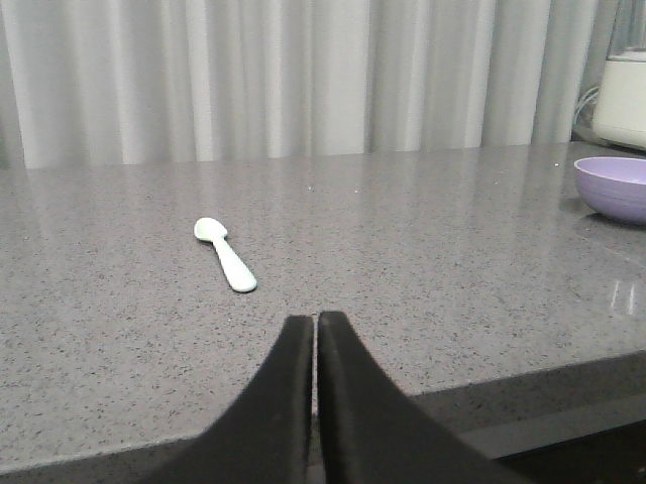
the spoon left/right from fingers: 0.098 meters left.
the spoon offset from the gripper tips along pointing direction: 0.366 meters.
